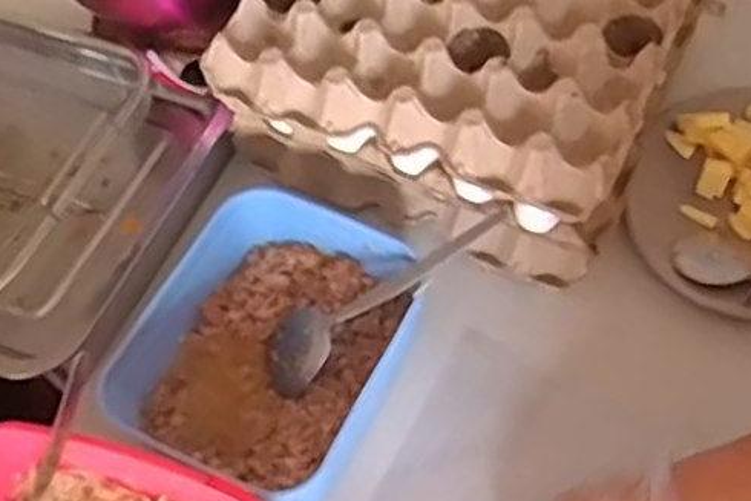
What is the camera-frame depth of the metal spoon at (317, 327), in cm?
63.2
